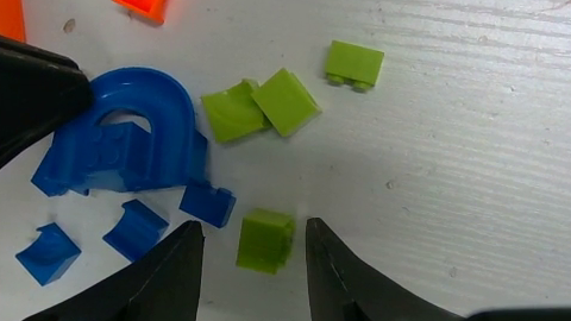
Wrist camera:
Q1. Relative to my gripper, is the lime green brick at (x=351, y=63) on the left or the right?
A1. Right!

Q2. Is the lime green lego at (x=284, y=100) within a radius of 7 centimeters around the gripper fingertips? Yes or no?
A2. Yes.

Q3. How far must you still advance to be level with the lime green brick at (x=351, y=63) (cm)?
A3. 3 centimeters more.

